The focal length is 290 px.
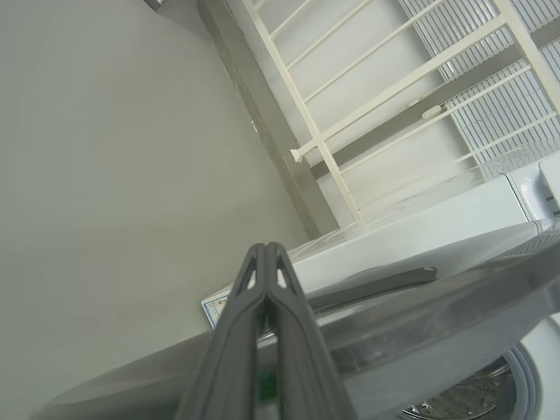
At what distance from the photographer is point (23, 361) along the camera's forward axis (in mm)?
449

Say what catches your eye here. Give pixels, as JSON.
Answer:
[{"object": "door", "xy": [418, 315]}, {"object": "cream metal rack", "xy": [394, 91]}]

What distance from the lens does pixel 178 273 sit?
800mm

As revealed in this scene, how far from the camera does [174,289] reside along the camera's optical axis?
30.28 inches

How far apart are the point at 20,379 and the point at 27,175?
387 mm

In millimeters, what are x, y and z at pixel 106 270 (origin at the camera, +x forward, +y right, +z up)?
(631, -395, -140)

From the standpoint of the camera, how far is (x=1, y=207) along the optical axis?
499mm

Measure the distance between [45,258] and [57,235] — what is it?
0.174 ft

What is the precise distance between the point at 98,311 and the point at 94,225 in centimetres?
19.6

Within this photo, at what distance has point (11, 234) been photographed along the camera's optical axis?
1.634 feet

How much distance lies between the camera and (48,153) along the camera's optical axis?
61.0 cm

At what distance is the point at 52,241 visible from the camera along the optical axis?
0.557m

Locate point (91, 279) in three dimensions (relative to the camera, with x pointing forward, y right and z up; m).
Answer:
(0.596, -0.406, -0.151)

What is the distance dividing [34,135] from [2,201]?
18.2 cm

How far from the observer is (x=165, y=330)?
0.700m
